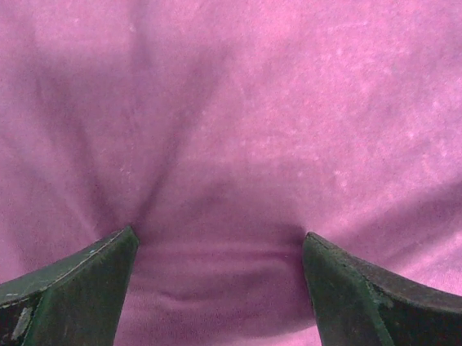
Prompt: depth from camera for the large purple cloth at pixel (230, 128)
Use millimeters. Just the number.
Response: 136

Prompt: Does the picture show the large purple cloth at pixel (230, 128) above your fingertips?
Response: yes

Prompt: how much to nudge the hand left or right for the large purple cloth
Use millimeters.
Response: right 6

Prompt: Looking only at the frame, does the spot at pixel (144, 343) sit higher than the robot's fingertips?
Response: no

